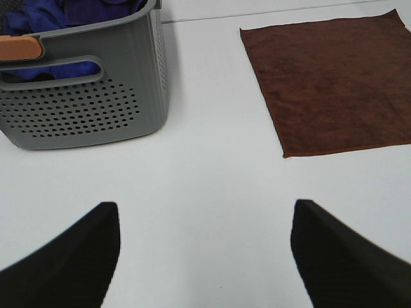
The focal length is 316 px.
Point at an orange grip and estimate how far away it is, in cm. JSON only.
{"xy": [19, 46], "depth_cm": 31.3}
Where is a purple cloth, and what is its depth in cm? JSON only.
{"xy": [87, 11], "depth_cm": 49.7}
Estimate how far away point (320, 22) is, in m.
0.668
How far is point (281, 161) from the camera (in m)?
0.444
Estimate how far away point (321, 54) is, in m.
0.598
